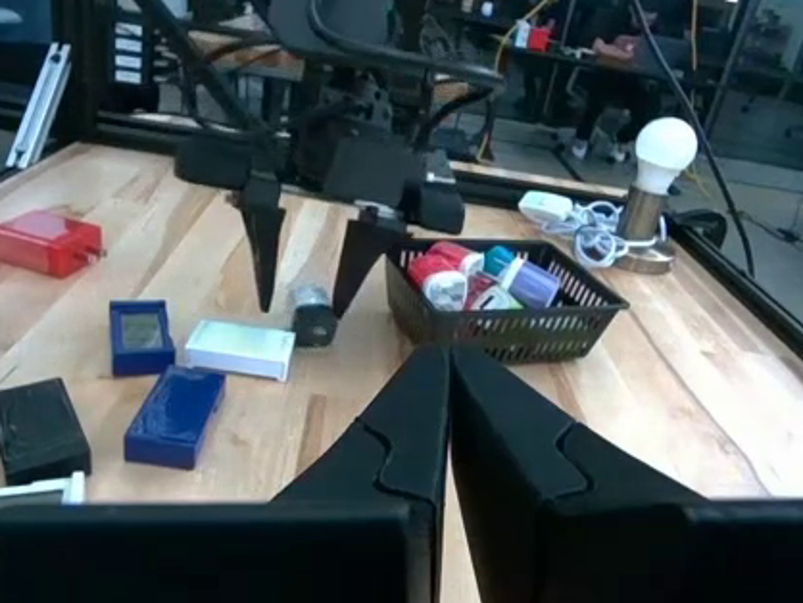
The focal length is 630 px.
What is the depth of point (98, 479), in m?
0.29
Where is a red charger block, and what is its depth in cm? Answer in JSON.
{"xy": [47, 242], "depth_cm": 43.7}
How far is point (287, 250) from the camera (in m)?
0.56
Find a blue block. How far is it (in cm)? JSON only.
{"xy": [166, 429], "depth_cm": 30.6}
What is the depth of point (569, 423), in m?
0.07
